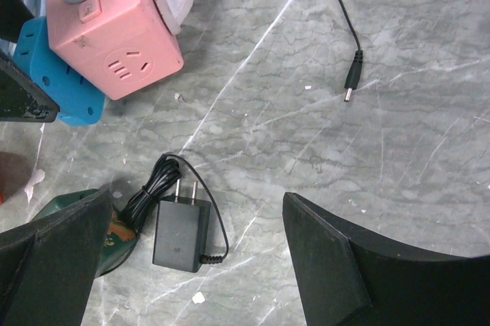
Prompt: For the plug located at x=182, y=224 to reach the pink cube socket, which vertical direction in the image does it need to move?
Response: up

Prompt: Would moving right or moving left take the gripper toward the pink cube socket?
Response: left

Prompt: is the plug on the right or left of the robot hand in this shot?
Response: left

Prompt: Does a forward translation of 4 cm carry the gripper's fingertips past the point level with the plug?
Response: Yes

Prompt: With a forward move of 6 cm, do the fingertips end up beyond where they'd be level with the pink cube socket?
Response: No

